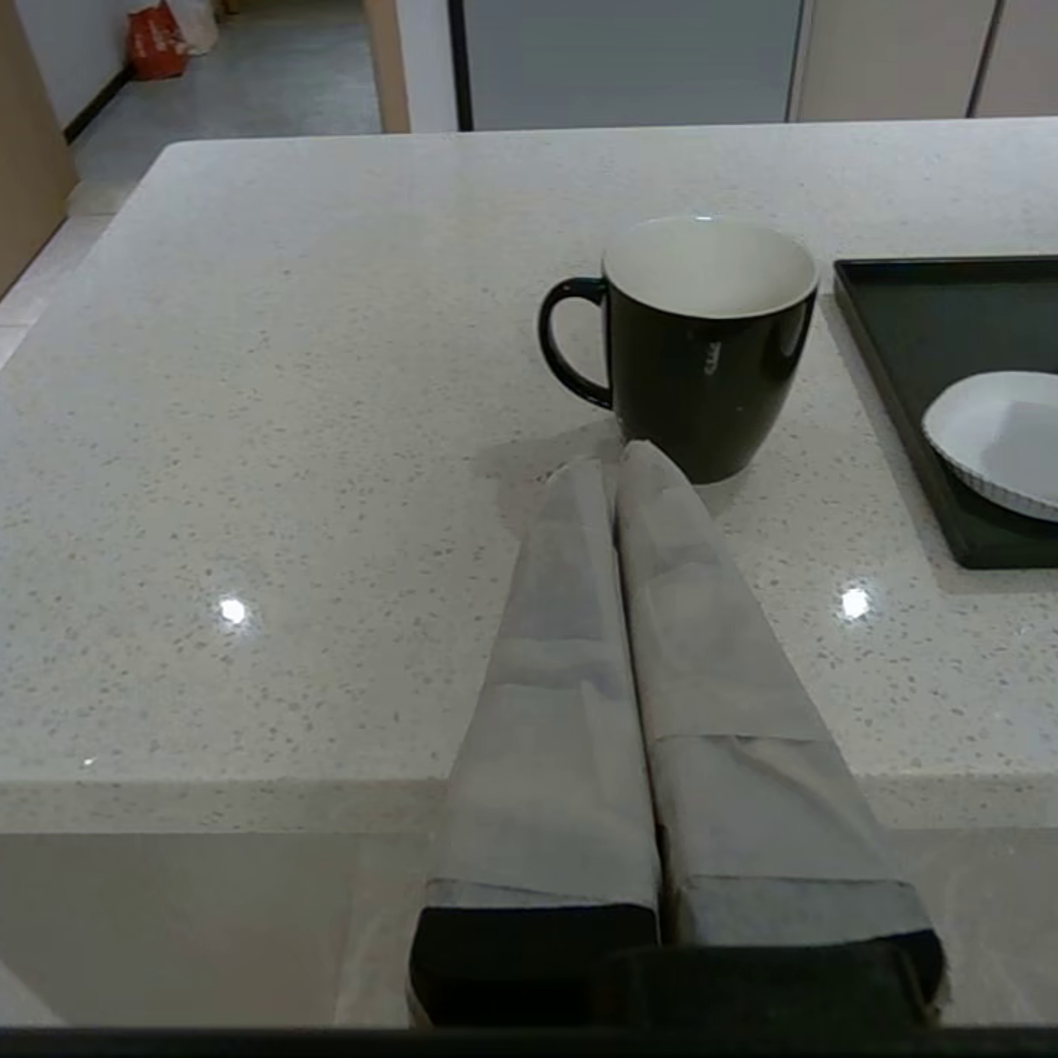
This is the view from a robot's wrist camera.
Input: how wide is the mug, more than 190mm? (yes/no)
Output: no
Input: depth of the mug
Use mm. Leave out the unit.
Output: 385
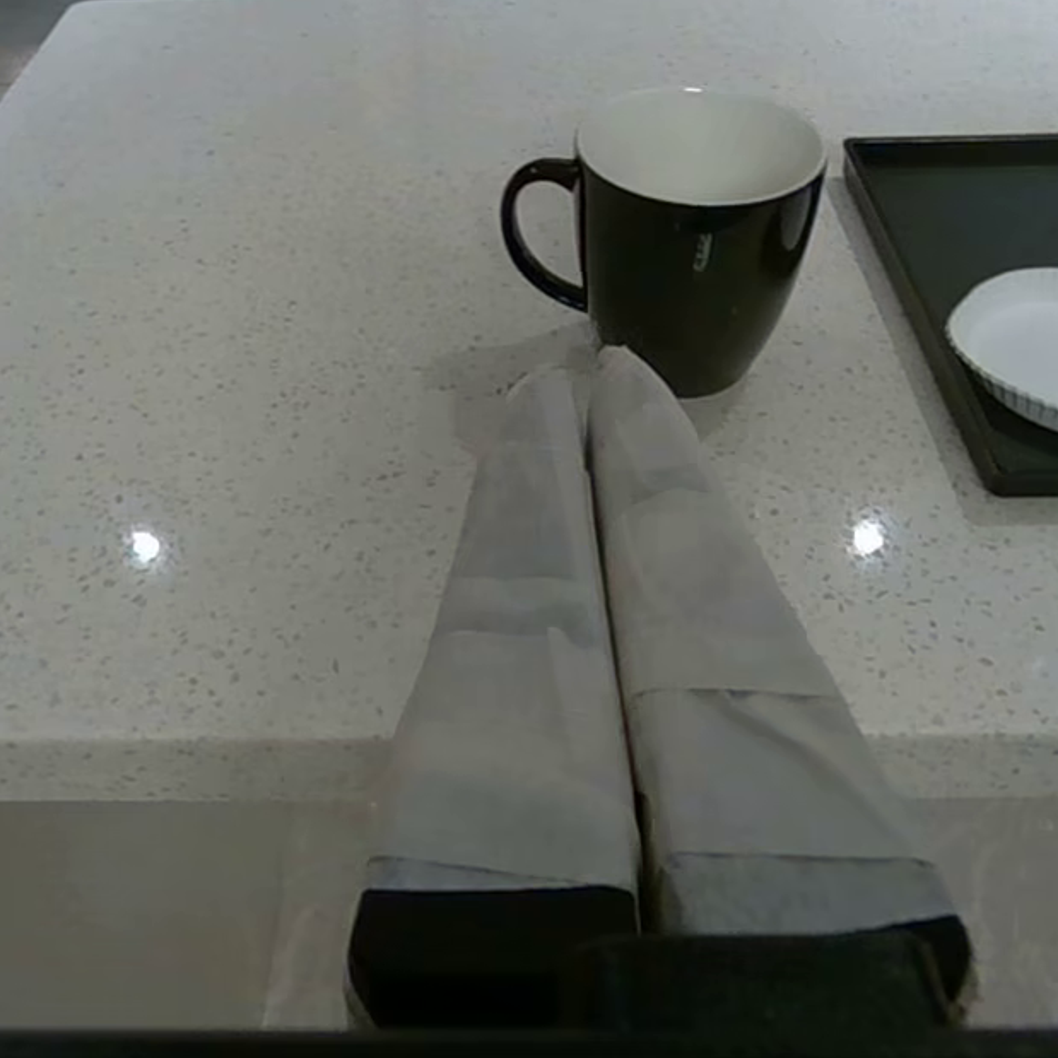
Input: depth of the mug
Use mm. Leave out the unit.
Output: 387
